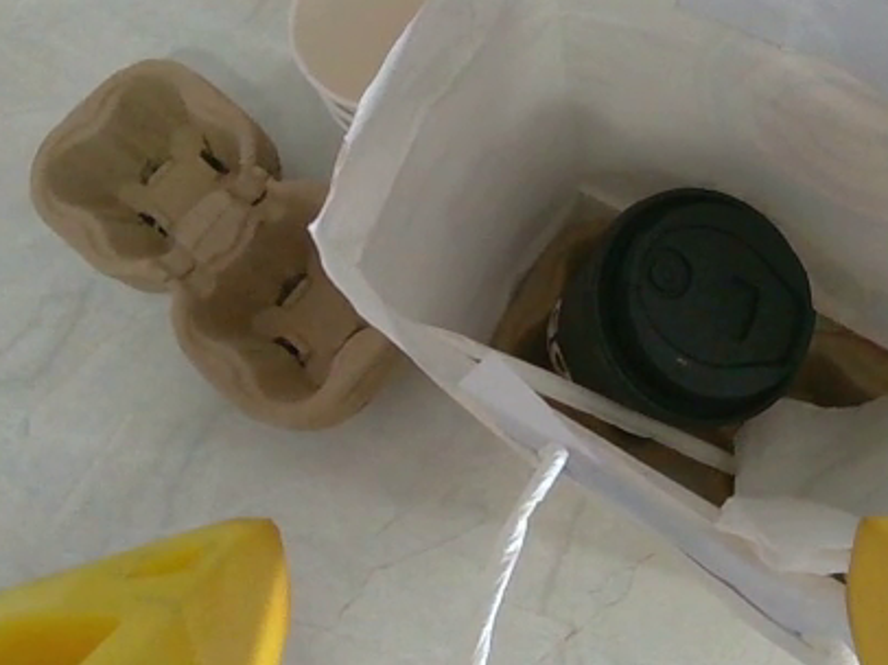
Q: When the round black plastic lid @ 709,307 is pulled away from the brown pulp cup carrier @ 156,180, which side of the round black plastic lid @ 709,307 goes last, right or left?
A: left
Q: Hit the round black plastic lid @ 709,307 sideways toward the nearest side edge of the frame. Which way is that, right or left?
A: right
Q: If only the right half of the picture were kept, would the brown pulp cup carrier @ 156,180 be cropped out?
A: yes
